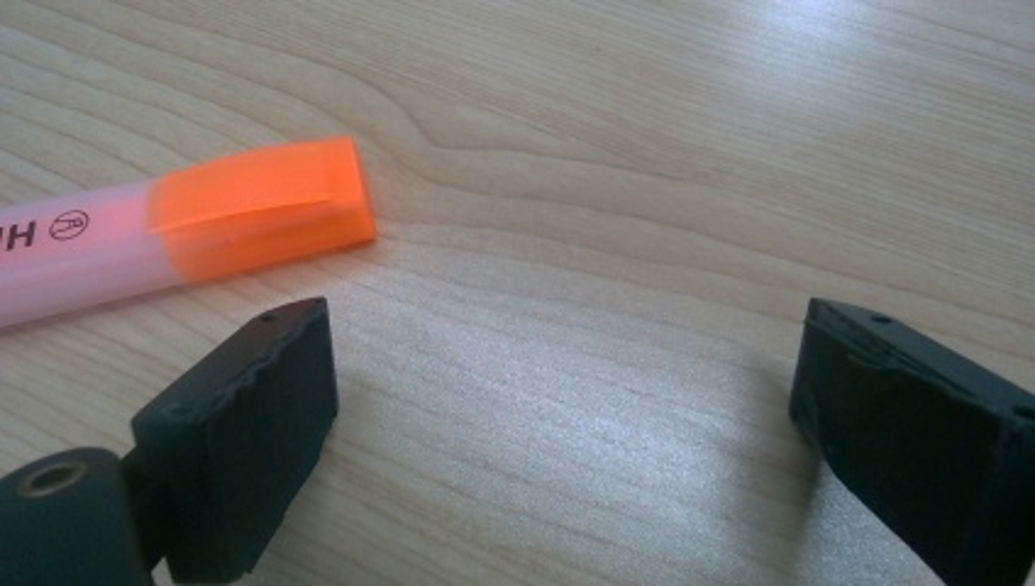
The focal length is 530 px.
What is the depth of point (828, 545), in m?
0.09
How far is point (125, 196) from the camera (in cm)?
10.8
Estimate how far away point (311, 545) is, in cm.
9.0
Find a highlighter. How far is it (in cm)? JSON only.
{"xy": [267, 206], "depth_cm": 10.6}
